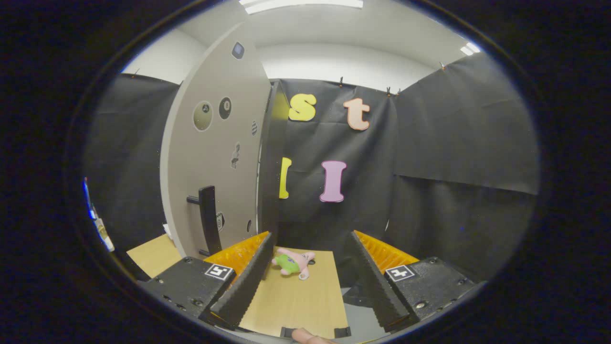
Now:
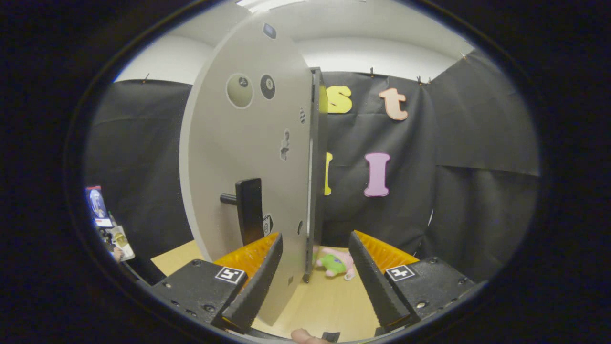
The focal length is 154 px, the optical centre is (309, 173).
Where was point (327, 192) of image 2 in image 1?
[284, 195]
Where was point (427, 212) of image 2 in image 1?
[383, 220]
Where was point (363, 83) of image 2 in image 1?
[330, 92]
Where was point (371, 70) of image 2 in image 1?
[341, 80]
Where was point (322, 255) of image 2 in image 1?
[277, 255]
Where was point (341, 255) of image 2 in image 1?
[294, 256]
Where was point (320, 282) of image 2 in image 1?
[276, 280]
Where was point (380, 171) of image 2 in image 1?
[336, 179]
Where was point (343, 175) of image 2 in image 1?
[300, 180]
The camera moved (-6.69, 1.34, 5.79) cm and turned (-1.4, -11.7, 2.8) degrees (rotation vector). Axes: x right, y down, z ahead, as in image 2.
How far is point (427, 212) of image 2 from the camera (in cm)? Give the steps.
Same point in image 1: (383, 220)
Lens distortion: too large to triangulate
Depth by eye ~ 79.6 cm
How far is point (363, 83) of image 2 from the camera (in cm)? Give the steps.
Same point in image 1: (330, 92)
Lens distortion: too large to triangulate
Depth by eye ~ 85.6 cm
